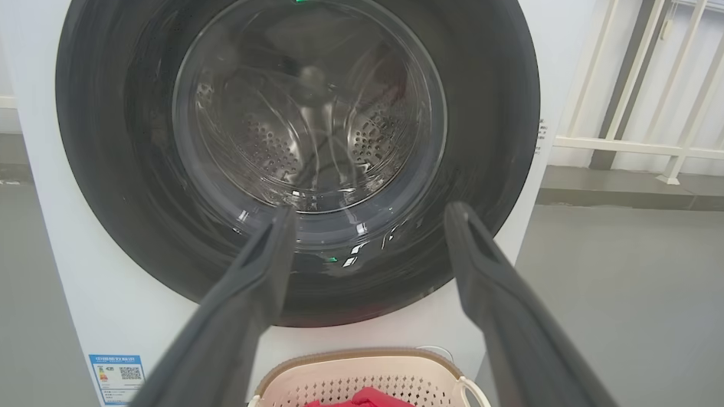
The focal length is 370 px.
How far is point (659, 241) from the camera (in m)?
1.306
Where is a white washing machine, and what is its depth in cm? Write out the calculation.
Location: (296, 45)
Edges: (27, 146), (549, 146)
Apparent size = 549 − 27 = 522 px
Actual size ≈ 59.5 cm
Depth = focal length × actual size / apparent size = 370 × 59.5 / 522 = 42.2 cm
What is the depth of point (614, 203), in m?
1.547
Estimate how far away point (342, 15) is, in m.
0.385
